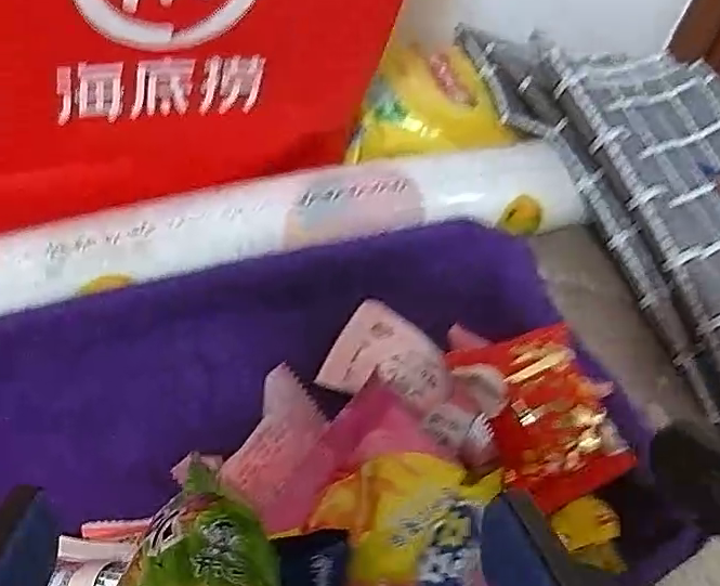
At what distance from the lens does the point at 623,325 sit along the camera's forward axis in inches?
15.89

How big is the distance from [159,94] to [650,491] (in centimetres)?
28.8

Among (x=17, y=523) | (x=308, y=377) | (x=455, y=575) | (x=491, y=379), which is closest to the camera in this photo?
(x=17, y=523)

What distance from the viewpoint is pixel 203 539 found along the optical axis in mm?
151

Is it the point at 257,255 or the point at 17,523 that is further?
the point at 257,255

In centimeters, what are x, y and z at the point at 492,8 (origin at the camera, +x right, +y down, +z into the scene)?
(11.0, -22.5, 48.9)

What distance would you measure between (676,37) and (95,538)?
2.285ft

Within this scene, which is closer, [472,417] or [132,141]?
[472,417]

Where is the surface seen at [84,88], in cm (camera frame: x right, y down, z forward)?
(-11.7, -9.1, 26.2)

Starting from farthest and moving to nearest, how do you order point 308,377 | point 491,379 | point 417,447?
1. point 308,377
2. point 491,379
3. point 417,447

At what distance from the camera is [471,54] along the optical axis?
1.589 ft

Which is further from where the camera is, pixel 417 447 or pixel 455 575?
pixel 417 447

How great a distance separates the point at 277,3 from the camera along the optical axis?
0.273 metres

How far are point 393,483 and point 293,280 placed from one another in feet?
0.433

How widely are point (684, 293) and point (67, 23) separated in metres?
0.357

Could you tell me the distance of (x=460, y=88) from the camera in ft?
1.474

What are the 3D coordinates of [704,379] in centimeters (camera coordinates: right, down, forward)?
(21.5, 5.0, 37.2)

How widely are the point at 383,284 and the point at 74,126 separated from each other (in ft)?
0.556

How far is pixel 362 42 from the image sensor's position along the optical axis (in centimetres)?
30.9

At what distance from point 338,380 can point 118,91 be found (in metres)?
0.163

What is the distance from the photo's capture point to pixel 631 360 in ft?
1.261

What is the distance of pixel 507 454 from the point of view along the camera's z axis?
0.240 m

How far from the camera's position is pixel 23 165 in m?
0.275
